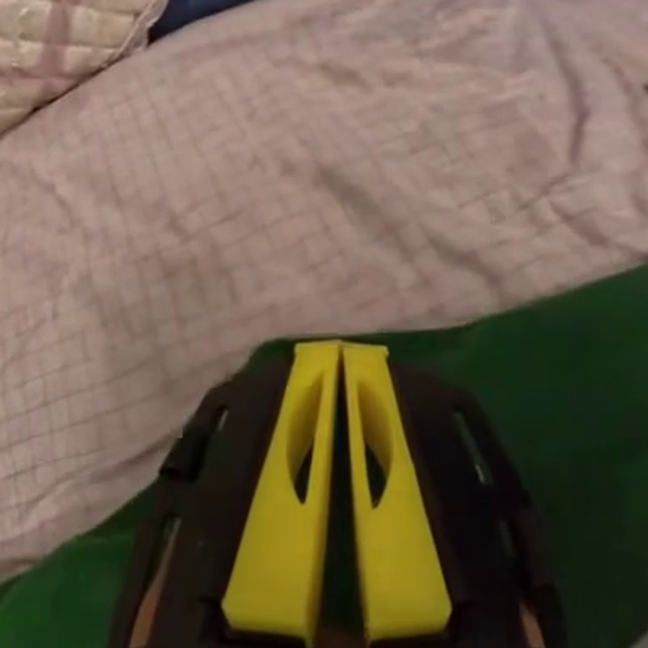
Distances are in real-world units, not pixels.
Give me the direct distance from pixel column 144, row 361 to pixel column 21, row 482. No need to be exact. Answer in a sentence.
The segment joining pixel column 144, row 361 and pixel column 21, row 482 has a length of 23 cm.
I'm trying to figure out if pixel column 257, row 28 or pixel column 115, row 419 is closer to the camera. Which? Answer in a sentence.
Comparing pixel column 257, row 28 with pixel column 115, row 419, the nearer to the camera is pixel column 115, row 419.
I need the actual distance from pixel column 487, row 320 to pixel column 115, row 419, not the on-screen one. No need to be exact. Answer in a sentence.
The direct distance between pixel column 487, row 320 and pixel column 115, row 419 works out to 44 cm.
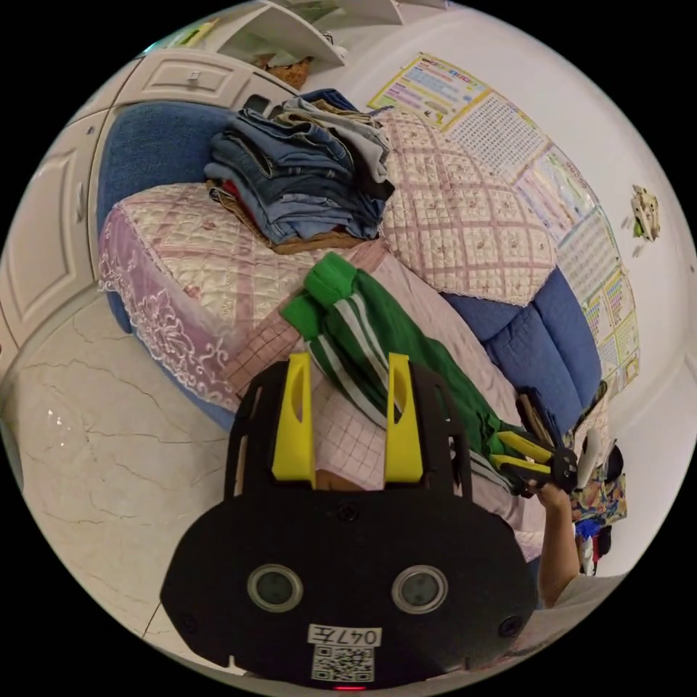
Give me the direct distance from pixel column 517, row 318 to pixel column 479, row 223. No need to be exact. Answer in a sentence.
The segment joining pixel column 517, row 318 and pixel column 479, row 223 has a length of 88 cm.
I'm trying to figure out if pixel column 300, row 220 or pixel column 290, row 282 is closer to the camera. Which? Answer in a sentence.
Comparing pixel column 300, row 220 with pixel column 290, row 282, the nearer to the camera is pixel column 290, row 282.
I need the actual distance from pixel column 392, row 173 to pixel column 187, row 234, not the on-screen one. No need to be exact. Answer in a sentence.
The direct distance between pixel column 392, row 173 and pixel column 187, row 234 works out to 141 cm.
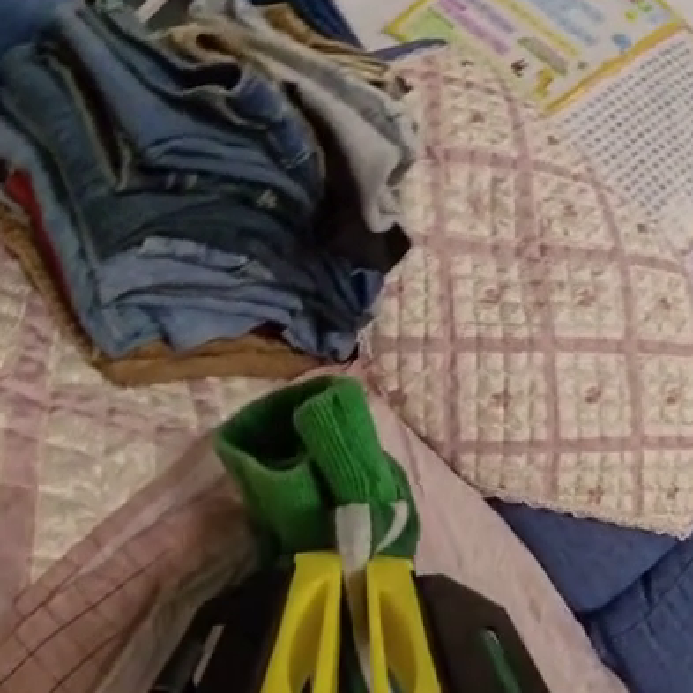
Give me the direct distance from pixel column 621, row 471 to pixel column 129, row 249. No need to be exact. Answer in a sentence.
The segment joining pixel column 621, row 471 and pixel column 129, row 249 has a length of 155 cm.
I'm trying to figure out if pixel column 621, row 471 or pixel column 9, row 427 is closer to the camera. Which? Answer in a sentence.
Comparing pixel column 621, row 471 with pixel column 9, row 427, the nearer to the camera is pixel column 9, row 427.
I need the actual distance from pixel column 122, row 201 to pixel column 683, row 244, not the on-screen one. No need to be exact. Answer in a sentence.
The direct distance between pixel column 122, row 201 and pixel column 683, row 244 works out to 263 cm.
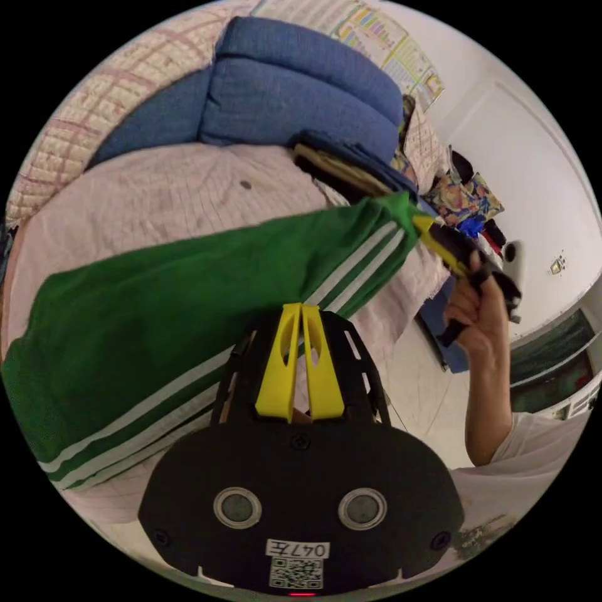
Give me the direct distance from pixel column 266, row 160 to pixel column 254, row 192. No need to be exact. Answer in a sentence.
The segment joining pixel column 266, row 160 and pixel column 254, row 192 has a length of 45 cm.
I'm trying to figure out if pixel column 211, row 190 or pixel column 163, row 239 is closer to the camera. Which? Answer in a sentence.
Comparing pixel column 211, row 190 with pixel column 163, row 239, the nearer to the camera is pixel column 163, row 239.
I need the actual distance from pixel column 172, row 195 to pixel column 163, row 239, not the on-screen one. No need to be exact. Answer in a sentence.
The direct distance between pixel column 172, row 195 and pixel column 163, row 239 works out to 26 cm.
